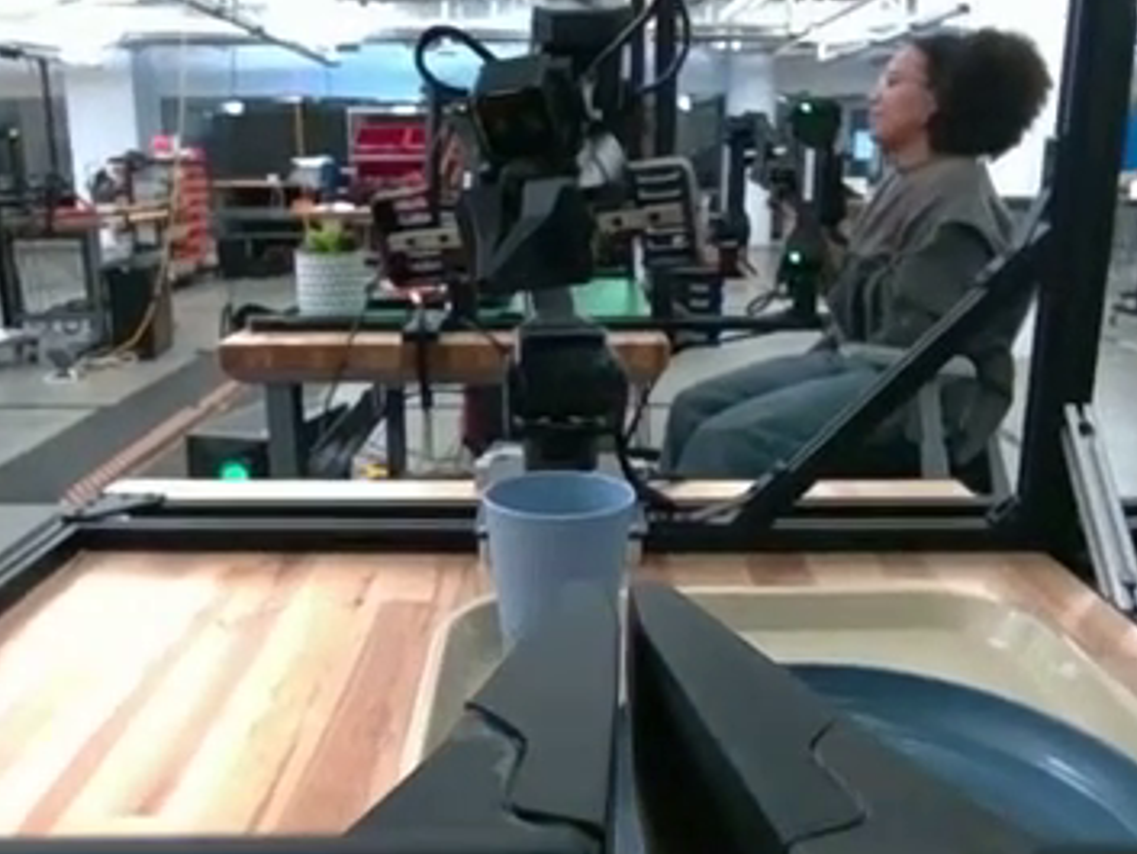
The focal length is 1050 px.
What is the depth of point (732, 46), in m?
4.661
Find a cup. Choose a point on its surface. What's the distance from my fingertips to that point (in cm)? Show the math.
Where the fingertips would meet: at (644, 636), depth ≈ 11.0 cm
Cup: at (581, 523), depth ≈ 52.6 cm
Ahead = object depth − fingertip depth = 52.6 − 11.0 = 41.6 cm
Right of the fingertips ≈ 0.7 cm
Down from the fingertips ≈ 1.6 cm
Distance = √(ahead² + right² + down²) = √(41.6² + 0.7² + 1.6²) = 41.6 cm
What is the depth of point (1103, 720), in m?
0.520
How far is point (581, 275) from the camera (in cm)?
60.8
